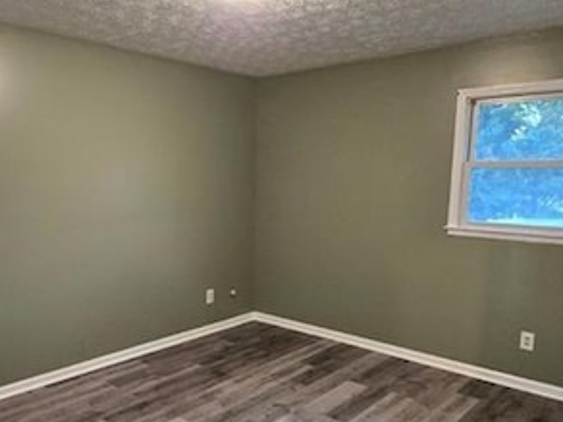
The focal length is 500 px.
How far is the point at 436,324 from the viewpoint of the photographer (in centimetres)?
384

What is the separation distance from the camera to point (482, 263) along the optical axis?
3664 mm

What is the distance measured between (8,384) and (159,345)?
1.24 metres

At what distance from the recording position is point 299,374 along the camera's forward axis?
3551 millimetres

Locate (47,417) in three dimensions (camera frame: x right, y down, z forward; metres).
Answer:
(-1.39, 1.23, 2.71)

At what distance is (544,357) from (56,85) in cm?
363

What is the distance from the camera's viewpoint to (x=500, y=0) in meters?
2.84

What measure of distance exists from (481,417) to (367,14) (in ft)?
7.95

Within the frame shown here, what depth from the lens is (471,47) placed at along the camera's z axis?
3654 millimetres

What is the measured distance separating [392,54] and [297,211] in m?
1.46

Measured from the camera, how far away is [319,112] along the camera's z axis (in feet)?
14.4

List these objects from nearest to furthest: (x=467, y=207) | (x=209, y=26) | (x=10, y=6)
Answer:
1. (x=10, y=6)
2. (x=209, y=26)
3. (x=467, y=207)

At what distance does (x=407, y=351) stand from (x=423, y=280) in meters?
0.58

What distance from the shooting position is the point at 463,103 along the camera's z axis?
369cm

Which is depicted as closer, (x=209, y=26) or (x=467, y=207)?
(x=209, y=26)

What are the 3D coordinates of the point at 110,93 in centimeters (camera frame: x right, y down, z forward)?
(-124, -83, 353)

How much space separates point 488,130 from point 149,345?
2942mm

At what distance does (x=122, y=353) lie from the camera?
3.65m

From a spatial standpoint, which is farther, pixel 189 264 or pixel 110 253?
pixel 189 264

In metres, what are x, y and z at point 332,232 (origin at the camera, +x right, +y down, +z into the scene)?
(0.40, 0.21, 4.36)

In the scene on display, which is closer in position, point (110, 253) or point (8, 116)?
point (8, 116)

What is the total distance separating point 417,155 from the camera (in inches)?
154

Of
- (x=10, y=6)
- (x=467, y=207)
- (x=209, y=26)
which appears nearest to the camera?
(x=10, y=6)
